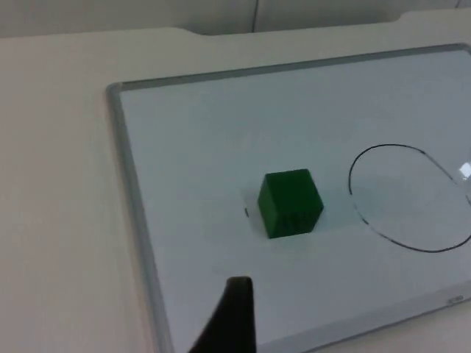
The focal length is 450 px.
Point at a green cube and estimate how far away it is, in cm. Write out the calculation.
Location: (291, 204)
Endpoints: (285, 171), (295, 234)
Apparent size = sqrt((295 - 285)**2 + (234 - 171)**2) = 64 px
Physical size ~ 6.8 cm
Depth = focal length * physical size / apparent size = 450 * 6.8 / 64 = 47.8 cm
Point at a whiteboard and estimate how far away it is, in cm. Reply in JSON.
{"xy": [192, 132], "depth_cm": 55.4}
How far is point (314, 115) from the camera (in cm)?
59.9
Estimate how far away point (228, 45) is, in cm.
68.2
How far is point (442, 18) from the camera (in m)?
0.810
